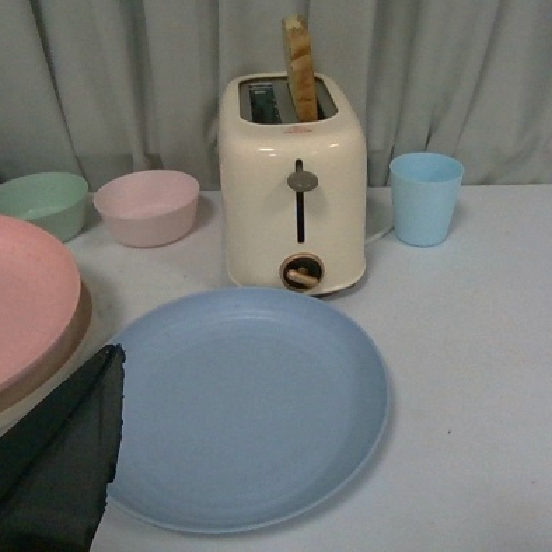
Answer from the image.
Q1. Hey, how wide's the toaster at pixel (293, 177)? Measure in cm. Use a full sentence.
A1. The physical width of the toaster at pixel (293, 177) comes out to 12.5 cm.

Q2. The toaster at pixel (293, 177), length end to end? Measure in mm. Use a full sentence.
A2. The maximum extent of the toaster at pixel (293, 177) is roughly 187 mm.

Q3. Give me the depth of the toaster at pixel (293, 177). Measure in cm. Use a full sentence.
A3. The toaster at pixel (293, 177) has a depth from the camera of 45.1 cm.

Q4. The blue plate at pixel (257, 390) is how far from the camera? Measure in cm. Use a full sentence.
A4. The blue plate at pixel (257, 390) is at a depth of 42.9 cm.

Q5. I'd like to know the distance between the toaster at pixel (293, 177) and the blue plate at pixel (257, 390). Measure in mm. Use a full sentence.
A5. The vector from the toaster at pixel (293, 177) to the blue plate at pixel (257, 390) has a length of 169 mm.

